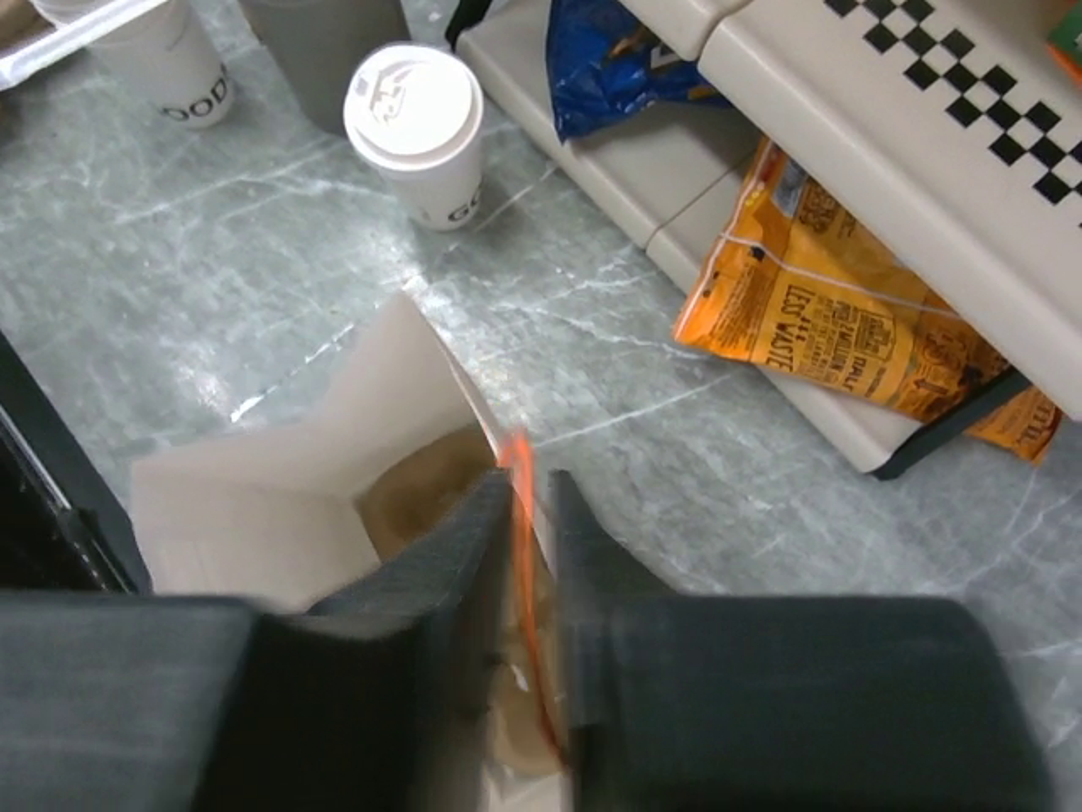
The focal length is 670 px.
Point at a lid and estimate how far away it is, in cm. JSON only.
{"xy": [411, 105], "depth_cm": 41.6}
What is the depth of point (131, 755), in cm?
3.0
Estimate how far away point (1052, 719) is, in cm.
44.2
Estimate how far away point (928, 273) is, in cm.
28.3
